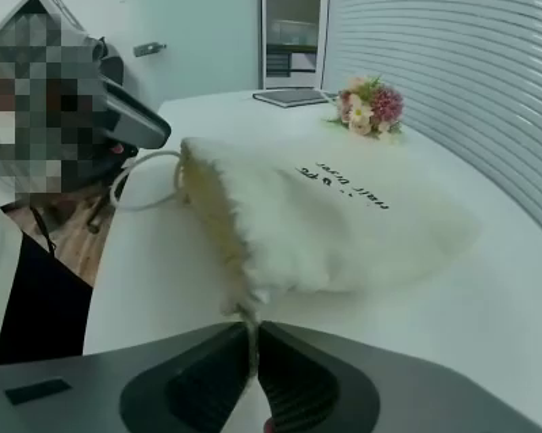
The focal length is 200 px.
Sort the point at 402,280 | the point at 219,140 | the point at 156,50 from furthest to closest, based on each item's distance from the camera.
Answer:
the point at 156,50 → the point at 219,140 → the point at 402,280

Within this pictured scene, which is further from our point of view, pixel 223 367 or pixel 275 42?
pixel 275 42

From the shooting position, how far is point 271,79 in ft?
6.084

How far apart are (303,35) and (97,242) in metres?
2.536

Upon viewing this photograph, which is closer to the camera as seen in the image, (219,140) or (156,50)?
(219,140)

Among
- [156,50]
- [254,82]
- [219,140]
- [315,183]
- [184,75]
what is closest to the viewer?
[315,183]

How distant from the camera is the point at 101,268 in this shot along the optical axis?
0.468ft

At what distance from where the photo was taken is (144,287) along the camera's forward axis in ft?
0.443

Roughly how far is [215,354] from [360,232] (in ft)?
0.497

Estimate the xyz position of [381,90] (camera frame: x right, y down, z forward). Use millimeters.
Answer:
(195, -221, 308)

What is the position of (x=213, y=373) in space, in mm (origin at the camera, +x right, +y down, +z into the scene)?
(-22, 64, 68)

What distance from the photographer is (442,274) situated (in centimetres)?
14.9

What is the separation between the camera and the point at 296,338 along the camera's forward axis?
3.28 inches

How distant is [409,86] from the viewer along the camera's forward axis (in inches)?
16.75

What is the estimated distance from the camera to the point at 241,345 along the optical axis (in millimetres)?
91

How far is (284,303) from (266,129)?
322 millimetres

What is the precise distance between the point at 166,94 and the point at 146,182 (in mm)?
1497

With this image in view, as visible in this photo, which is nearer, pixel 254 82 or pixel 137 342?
pixel 137 342

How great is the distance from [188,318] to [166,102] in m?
0.725

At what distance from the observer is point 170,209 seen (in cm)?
20.0

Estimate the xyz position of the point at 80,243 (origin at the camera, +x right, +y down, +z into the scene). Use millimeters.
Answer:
(-1217, 169, 999)

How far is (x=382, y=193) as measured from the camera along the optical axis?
0.227 metres

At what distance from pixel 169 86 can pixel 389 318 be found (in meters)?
1.744
